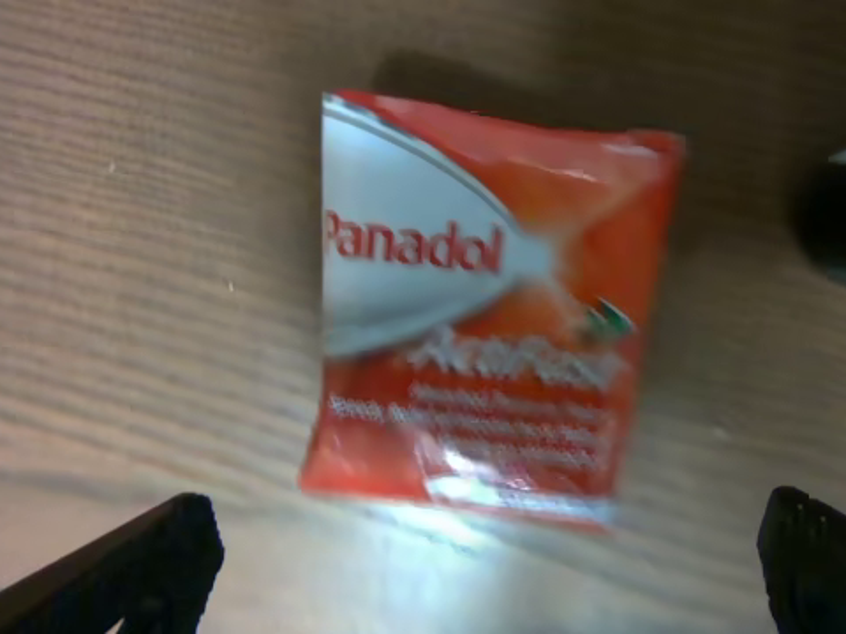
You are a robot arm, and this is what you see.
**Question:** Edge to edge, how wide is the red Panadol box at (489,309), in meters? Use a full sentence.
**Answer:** A gripper closing on the red Panadol box at (489,309) needs an opening of about 0.064 meters.

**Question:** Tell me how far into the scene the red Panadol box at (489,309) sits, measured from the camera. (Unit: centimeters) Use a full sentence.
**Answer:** From where the picture was taken, the red Panadol box at (489,309) is about 11.2 centimeters away.

